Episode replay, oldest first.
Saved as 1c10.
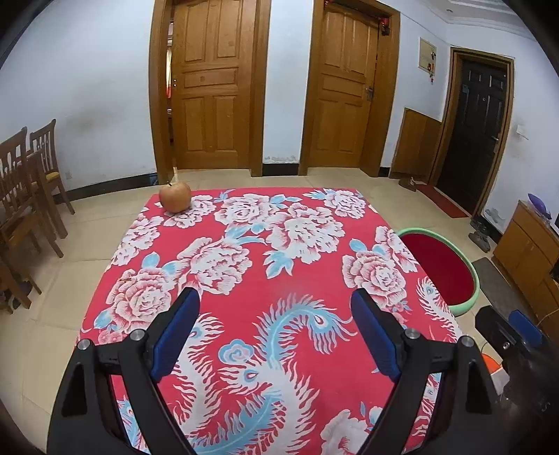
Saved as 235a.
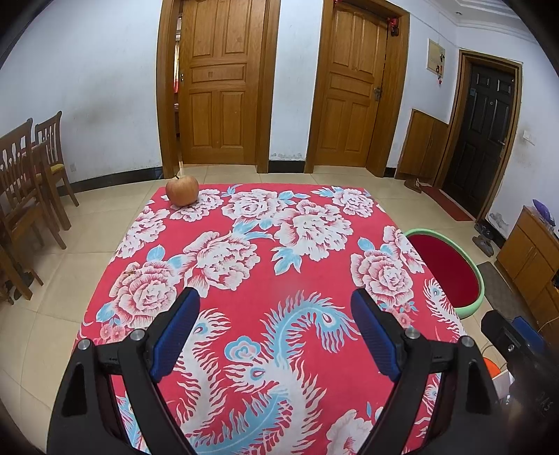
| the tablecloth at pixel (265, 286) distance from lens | 27.6 cm |
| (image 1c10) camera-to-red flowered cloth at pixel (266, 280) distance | 29.5 cm |
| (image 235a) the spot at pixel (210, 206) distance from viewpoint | 42.6 cm |
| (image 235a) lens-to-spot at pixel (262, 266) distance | 30.6 cm |
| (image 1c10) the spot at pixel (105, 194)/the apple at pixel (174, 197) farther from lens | the spot at pixel (105, 194) |
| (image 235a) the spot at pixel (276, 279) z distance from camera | 28.8 cm |
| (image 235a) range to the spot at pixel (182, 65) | 142.2 cm |
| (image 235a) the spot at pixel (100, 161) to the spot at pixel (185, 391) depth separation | 131.9 cm |
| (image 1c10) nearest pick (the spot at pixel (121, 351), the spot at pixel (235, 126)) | the spot at pixel (121, 351) |
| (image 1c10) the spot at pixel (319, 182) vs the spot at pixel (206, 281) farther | the spot at pixel (319, 182) |
